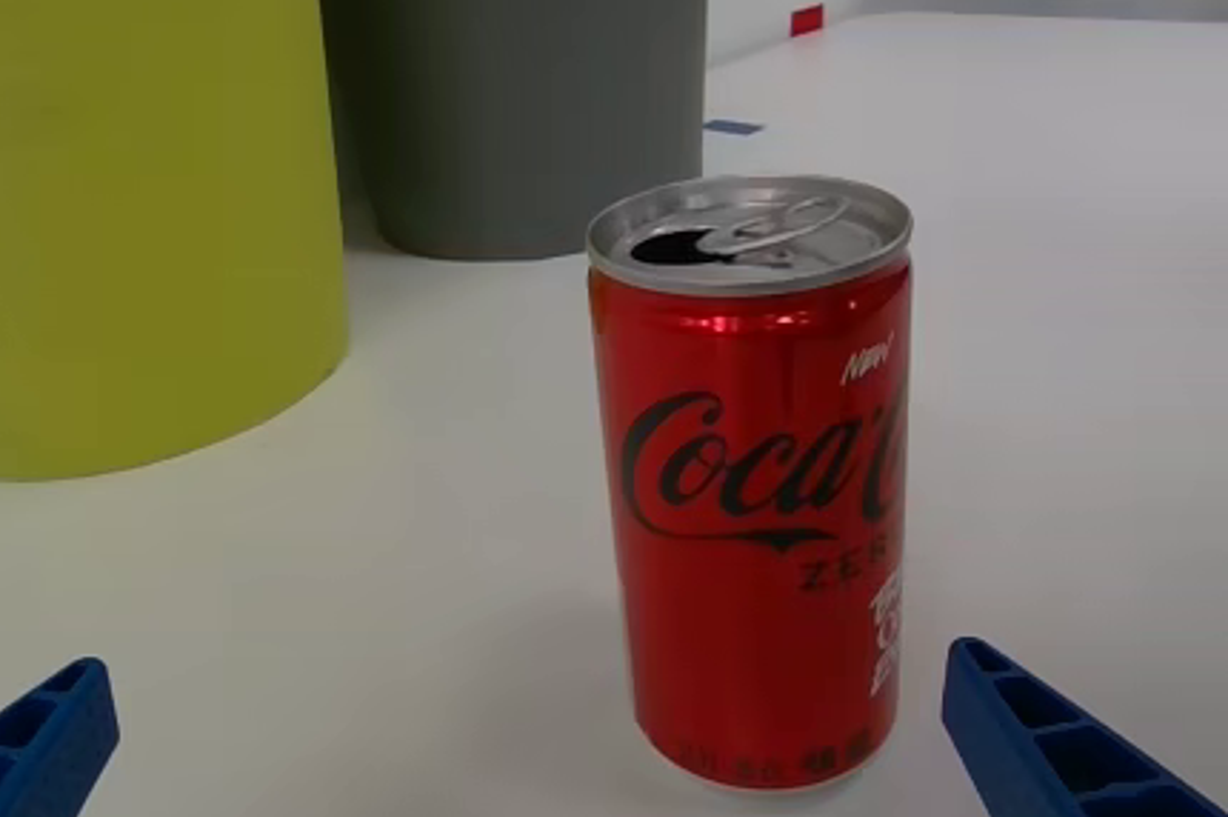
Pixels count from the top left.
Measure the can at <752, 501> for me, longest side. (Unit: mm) It's 109 mm long.
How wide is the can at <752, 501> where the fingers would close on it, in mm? Close to 49 mm.
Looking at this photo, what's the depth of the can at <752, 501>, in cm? It's 17.5 cm away.
